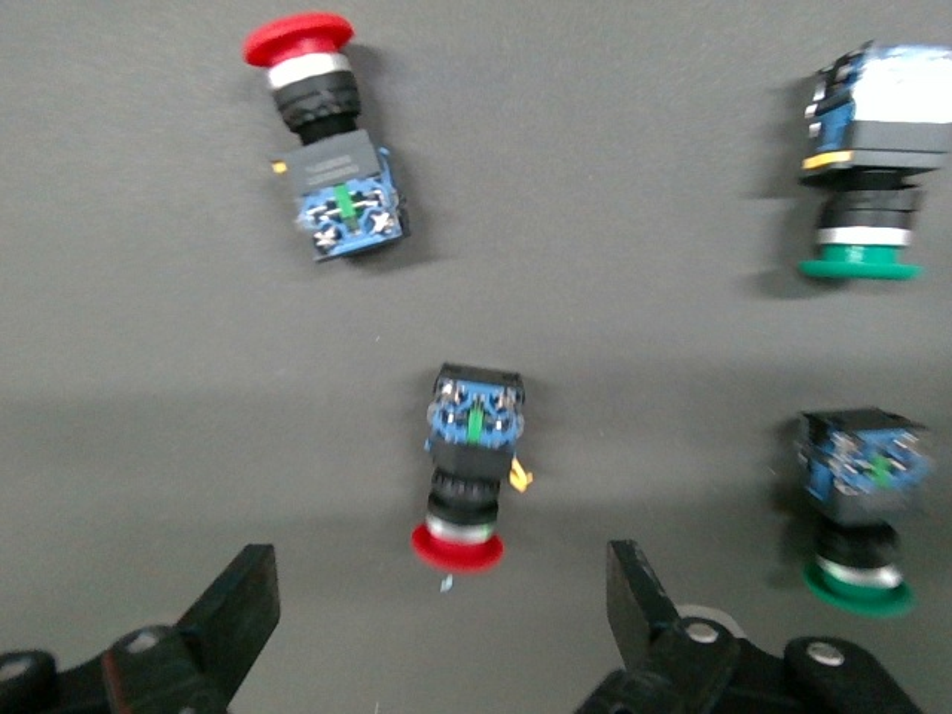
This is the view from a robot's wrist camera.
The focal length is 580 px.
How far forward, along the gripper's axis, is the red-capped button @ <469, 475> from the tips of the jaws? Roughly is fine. 6 cm
